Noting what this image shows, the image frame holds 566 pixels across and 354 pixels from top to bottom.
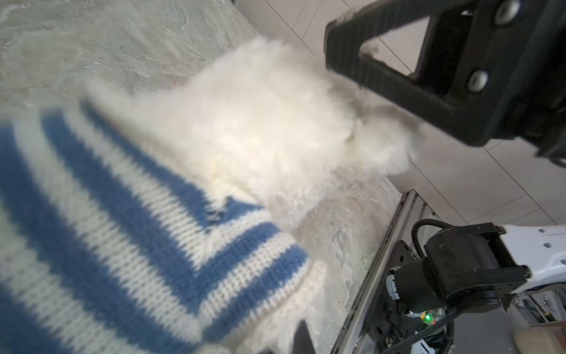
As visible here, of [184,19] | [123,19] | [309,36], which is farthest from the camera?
[309,36]

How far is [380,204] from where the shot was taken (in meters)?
0.483

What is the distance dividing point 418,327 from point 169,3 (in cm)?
71.2

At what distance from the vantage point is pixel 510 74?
86 millimetres

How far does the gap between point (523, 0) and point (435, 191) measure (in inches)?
23.05

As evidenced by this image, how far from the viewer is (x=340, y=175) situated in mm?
124

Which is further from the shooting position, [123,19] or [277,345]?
[123,19]

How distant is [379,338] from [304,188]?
27.8 centimetres

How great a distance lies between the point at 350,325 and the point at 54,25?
0.533 metres

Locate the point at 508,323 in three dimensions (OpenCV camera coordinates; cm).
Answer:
(46.9, 28.5, 45.6)

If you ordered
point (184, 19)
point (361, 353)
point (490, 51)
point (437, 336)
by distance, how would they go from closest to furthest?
point (490, 51) → point (361, 353) → point (437, 336) → point (184, 19)

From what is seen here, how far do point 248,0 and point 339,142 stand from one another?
0.754 metres

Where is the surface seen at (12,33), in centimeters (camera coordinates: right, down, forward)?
(-31.3, -15.6, 28.5)

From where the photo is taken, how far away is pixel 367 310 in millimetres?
309

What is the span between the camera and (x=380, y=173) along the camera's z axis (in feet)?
0.398

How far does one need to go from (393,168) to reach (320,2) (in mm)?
616

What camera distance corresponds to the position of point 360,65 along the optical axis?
10.9 centimetres

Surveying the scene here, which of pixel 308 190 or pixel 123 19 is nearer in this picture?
pixel 308 190

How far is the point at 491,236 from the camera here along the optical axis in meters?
0.263

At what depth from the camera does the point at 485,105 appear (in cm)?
9.3

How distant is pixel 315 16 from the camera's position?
612mm

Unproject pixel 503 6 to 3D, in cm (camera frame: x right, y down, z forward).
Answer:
(7.7, -5.5, 8.3)

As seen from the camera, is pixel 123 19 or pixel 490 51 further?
pixel 123 19
